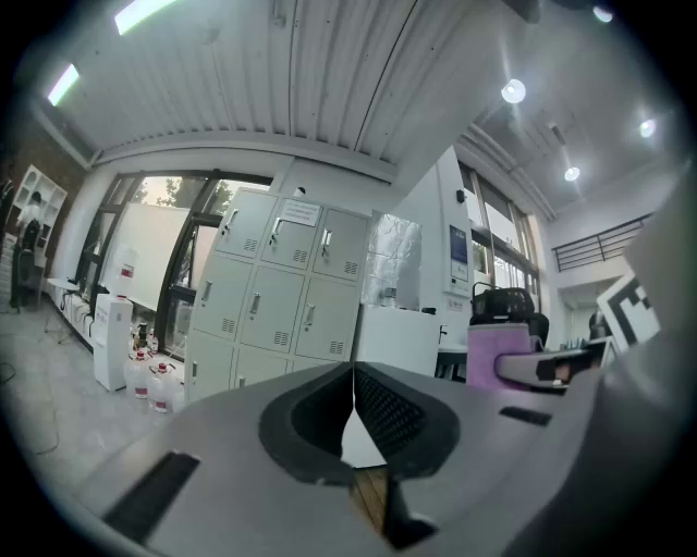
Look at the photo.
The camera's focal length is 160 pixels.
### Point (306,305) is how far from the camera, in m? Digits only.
0.84

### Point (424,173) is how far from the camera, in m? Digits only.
1.41

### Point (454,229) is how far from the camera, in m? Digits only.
1.85

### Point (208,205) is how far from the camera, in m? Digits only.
1.48

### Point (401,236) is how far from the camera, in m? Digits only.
1.14

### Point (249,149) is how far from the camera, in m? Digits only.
1.42

